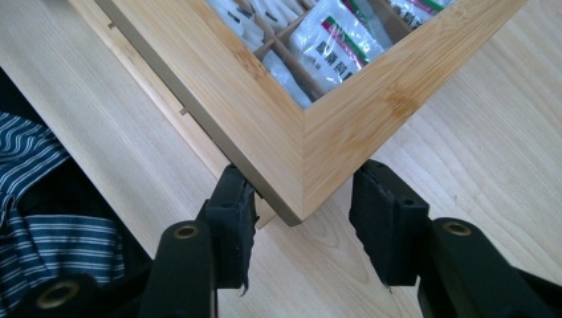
> In this picture, how far from the camera is the point at 471,221, in inches?
9.5 inches.
> Say the depth of the point at 492,62. In inches, please.
10.2 inches.
> Is a striped garment in the frame?
Yes.
